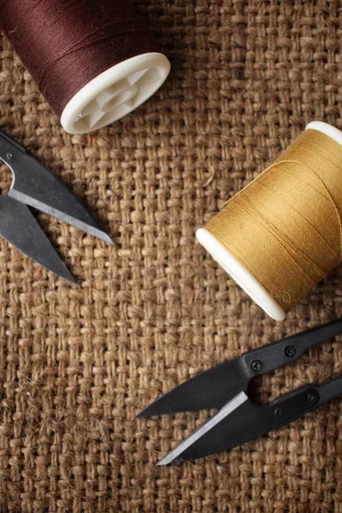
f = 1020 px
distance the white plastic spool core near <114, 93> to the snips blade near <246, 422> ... 0.08 meters
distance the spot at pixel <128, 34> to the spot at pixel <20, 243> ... 0.06 meters
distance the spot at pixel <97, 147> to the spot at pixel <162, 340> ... 0.05 meters
